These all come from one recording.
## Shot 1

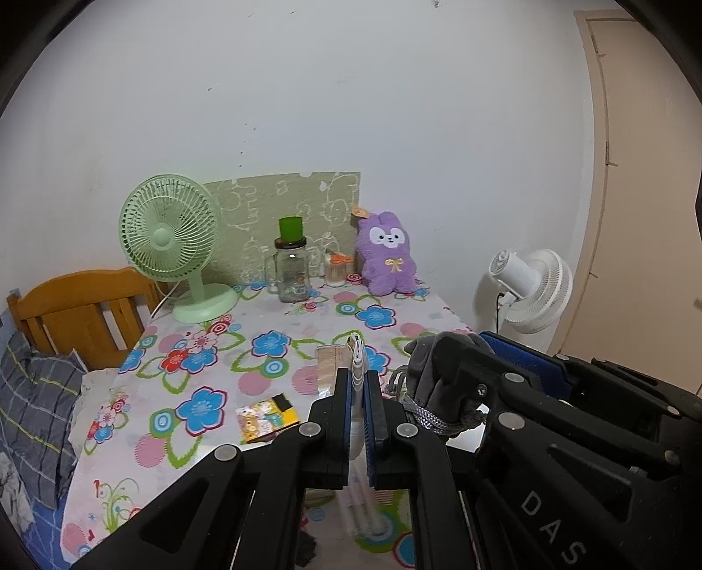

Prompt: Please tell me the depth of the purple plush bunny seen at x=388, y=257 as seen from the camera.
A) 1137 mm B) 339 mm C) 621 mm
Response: C

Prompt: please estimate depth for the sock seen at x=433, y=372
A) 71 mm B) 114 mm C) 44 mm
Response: B

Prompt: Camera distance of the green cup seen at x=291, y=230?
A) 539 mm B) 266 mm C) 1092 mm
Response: A

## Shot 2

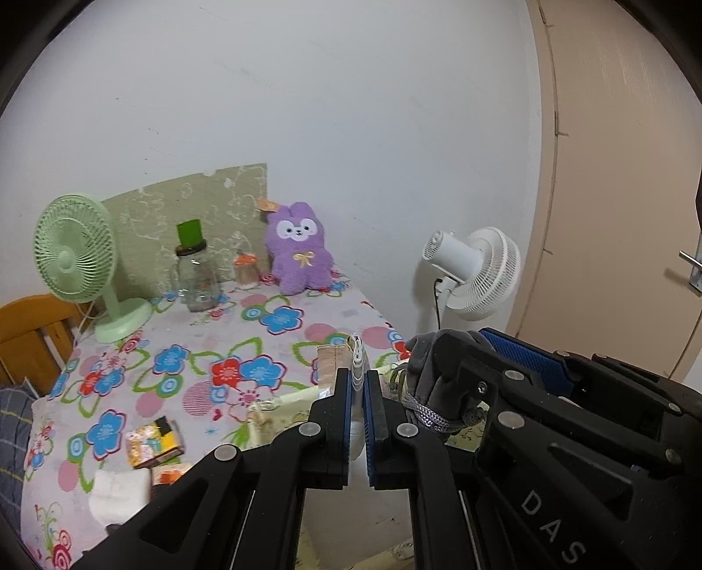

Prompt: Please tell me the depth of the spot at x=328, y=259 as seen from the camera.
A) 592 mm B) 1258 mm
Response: A

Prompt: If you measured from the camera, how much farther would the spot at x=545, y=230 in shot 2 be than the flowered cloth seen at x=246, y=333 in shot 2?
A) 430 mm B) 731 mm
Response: A

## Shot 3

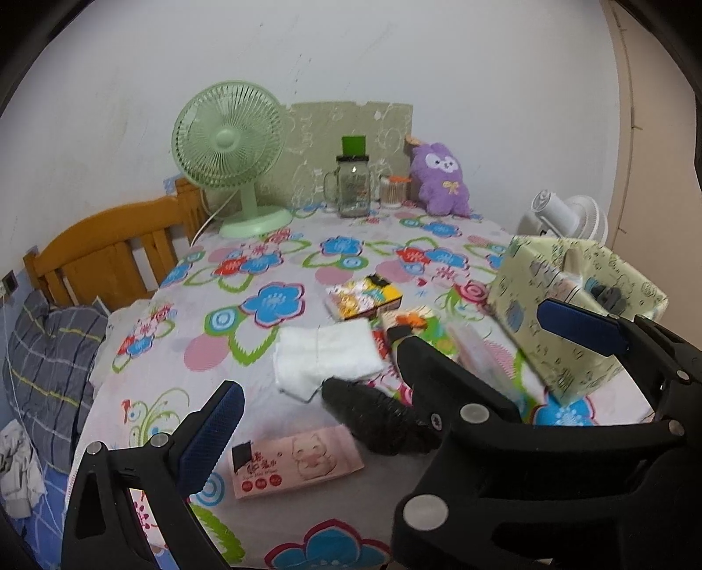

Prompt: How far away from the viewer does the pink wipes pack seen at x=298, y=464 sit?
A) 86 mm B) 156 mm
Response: B

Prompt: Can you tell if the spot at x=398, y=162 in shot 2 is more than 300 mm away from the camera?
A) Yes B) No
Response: A

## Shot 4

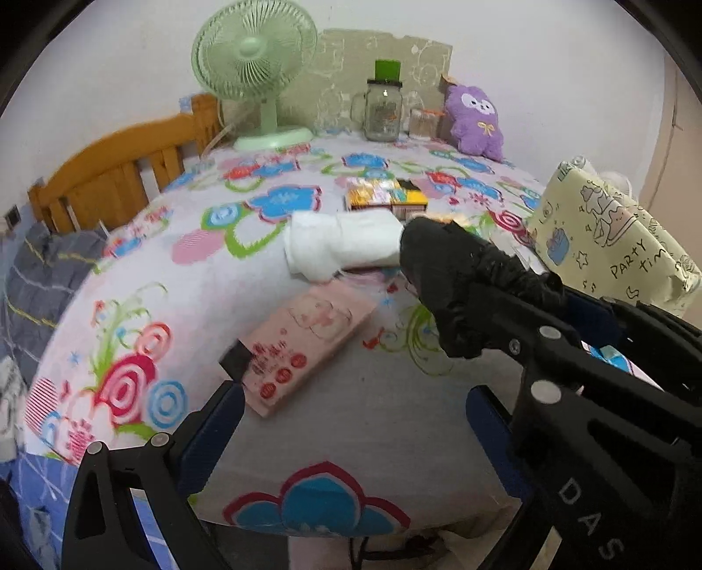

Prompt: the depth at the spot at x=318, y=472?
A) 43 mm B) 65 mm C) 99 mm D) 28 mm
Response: C

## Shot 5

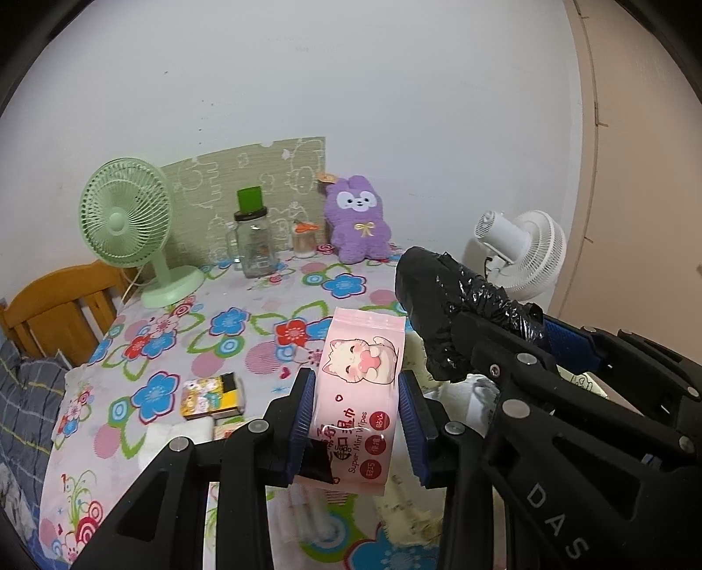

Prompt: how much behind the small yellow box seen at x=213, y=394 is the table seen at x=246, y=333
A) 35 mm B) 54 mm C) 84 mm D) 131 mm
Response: D

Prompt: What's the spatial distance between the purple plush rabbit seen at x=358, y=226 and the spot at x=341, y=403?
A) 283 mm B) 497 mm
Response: B

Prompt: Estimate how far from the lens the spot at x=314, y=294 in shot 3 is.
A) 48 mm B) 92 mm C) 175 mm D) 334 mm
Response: D

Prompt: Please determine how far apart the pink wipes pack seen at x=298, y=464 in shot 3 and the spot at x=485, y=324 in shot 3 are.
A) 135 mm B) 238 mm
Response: B

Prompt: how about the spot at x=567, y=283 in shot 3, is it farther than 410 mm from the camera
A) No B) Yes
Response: A

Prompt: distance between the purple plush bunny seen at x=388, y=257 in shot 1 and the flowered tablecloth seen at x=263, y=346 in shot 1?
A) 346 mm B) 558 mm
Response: A

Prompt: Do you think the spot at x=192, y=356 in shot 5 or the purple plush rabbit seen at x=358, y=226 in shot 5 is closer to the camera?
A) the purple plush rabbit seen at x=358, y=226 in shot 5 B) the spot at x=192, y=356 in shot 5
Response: B

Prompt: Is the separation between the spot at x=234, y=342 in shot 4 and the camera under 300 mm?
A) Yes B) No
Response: A

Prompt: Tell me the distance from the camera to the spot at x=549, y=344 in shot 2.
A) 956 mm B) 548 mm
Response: A

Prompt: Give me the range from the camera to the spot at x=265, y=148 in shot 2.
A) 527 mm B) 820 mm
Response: A

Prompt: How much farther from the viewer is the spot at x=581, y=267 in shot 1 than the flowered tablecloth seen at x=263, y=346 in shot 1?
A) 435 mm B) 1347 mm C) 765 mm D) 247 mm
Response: A

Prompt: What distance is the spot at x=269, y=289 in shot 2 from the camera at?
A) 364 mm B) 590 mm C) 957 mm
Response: B

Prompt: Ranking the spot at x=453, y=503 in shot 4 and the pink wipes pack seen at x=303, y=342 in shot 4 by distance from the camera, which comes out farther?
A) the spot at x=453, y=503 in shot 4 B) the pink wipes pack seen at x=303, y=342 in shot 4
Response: B

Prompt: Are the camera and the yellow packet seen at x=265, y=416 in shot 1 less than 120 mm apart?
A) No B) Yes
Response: A

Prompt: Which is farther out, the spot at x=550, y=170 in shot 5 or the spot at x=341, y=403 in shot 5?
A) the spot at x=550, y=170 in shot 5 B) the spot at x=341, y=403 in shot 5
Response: A

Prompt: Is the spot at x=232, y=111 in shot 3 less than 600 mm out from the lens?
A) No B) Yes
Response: B

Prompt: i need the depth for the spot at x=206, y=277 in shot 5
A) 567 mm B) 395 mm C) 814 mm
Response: A

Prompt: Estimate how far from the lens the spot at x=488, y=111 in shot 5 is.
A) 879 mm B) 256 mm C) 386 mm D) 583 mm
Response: D

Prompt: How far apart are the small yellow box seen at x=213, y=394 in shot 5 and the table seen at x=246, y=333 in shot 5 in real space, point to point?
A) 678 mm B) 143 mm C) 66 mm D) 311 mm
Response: B

